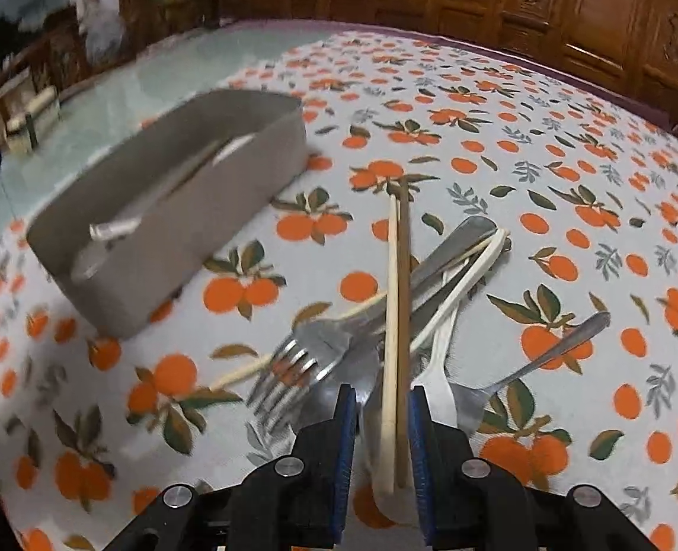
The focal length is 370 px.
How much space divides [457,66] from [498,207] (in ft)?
1.151

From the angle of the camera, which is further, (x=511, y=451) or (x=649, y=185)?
(x=649, y=185)

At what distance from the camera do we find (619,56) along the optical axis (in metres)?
0.723

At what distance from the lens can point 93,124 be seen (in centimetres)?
46.0

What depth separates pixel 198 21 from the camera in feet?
4.804

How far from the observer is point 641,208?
24.5cm

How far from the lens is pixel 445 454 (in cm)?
8.0

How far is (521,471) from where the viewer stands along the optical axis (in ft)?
0.423

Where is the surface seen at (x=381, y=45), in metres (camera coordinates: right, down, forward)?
(0.062, -0.405, 0.545)

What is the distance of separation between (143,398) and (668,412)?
0.291 m

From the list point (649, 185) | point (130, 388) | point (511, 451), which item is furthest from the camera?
point (649, 185)

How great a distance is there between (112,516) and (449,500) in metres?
0.162

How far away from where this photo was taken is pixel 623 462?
0.120 metres

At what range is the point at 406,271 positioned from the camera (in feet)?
0.636

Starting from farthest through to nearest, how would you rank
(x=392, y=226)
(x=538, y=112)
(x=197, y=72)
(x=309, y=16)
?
(x=309, y=16)
(x=197, y=72)
(x=538, y=112)
(x=392, y=226)

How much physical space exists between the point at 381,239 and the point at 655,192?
304 millimetres

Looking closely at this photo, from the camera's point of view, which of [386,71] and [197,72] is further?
[197,72]

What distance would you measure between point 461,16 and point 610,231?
1.166 meters

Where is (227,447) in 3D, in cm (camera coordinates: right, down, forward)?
(-5.3, 7.6, 14.7)

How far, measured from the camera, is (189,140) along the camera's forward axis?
0.991ft

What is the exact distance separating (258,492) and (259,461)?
0.279 feet

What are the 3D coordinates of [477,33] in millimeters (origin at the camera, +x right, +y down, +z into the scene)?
(434, -839, 977)

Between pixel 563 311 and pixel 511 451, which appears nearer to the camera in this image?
pixel 511 451
